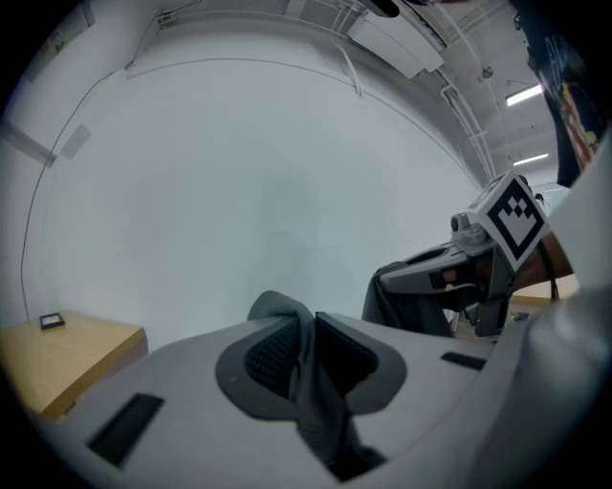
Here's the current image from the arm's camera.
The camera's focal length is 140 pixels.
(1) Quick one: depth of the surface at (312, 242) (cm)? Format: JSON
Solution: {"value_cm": 56.5}
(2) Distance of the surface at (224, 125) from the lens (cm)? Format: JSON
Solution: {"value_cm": 44.1}
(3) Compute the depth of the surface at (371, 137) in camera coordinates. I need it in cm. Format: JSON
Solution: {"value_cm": 72.1}
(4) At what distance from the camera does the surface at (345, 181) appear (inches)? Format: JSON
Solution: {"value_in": 24.9}
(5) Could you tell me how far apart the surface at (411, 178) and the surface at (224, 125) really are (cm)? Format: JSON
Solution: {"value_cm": 116.7}
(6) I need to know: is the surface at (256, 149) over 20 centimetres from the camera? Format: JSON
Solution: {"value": true}
